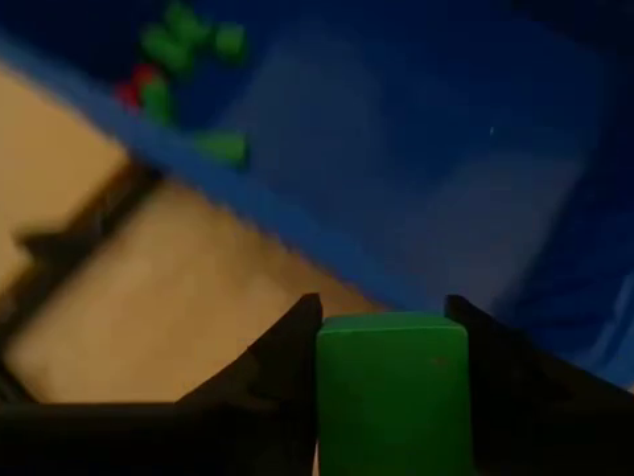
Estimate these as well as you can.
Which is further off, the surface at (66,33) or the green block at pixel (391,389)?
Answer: The surface at (66,33).
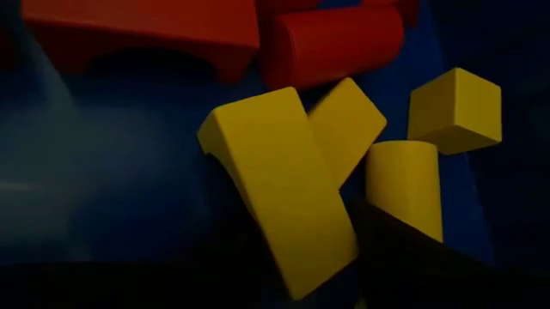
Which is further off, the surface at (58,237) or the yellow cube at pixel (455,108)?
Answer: The yellow cube at pixel (455,108).
